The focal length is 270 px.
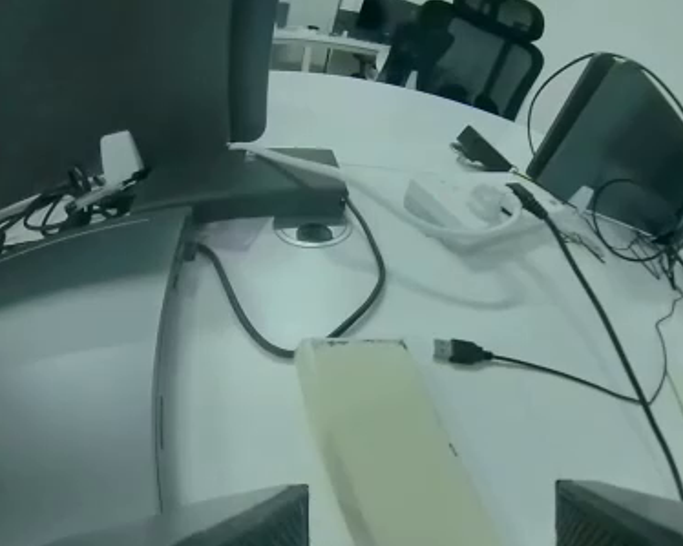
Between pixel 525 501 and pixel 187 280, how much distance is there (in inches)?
10.56

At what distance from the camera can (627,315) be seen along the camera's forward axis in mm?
231

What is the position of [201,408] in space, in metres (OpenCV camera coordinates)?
(-0.080, 0.067, 0.140)

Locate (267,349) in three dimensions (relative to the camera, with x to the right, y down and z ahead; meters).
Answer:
(-0.045, 0.044, 0.166)

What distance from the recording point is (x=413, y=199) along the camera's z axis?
0.290 meters

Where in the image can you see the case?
[406, 490]

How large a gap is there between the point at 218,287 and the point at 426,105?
28.83 inches

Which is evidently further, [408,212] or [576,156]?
[576,156]

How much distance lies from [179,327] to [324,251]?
0.117 meters

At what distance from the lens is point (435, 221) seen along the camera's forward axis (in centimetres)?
26.5

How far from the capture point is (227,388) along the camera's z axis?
0.489ft

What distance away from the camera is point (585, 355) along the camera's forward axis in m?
0.182

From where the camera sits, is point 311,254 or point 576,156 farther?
point 576,156

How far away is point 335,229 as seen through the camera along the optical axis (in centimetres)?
25.4

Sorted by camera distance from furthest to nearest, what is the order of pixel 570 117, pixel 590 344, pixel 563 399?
pixel 570 117 > pixel 590 344 > pixel 563 399

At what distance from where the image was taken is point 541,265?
264 mm

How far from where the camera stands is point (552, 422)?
13.7 cm

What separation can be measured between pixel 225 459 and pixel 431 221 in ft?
0.834
